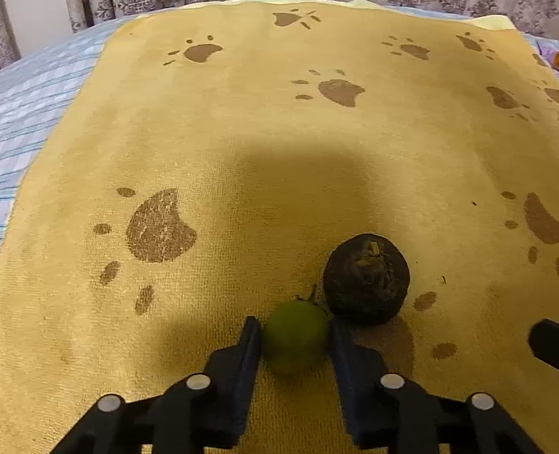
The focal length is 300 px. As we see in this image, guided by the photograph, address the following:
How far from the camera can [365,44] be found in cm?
28.5

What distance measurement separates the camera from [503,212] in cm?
16.1

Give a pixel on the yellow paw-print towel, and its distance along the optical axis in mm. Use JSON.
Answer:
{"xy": [249, 145], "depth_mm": 183}

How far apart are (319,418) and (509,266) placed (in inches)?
5.44

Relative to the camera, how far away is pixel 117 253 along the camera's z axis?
13.8 cm

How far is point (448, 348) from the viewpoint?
11.8cm

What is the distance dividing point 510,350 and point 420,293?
0.063 metres

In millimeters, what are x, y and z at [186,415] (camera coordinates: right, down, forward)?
(-24, 46, 62)

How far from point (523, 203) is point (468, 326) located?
114mm

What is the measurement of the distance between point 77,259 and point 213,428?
121mm

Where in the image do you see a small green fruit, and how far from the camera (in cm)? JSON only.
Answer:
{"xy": [295, 339], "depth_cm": 10.8}

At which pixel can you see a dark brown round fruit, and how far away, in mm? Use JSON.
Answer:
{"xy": [366, 279], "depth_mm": 119}

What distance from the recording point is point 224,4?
341 mm

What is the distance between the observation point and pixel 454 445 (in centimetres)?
5.7

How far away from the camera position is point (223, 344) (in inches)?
4.65

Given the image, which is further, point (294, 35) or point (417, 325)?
point (294, 35)

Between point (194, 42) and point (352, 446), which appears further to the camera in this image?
point (194, 42)

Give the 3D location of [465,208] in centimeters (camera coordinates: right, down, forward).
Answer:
(11.5, -1.3, 16.2)

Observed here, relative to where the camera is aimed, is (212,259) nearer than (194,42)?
Yes

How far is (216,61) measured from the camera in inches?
9.99
